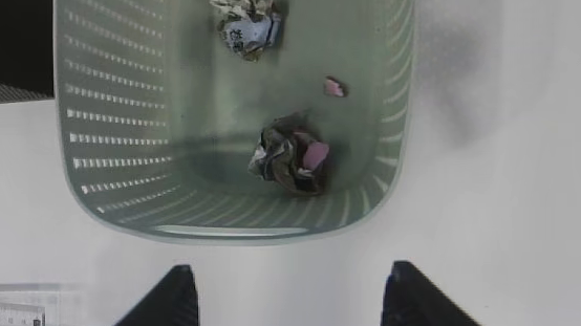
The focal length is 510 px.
Q1. How far must the end effector move forward until its tips are level with the basket at pixel x=227, y=226? No need to be exact.
A1. Roughly 10 centimetres.

Q2. Left or right of the claw is the basket at pixel x=227, y=226?
A2. Left.

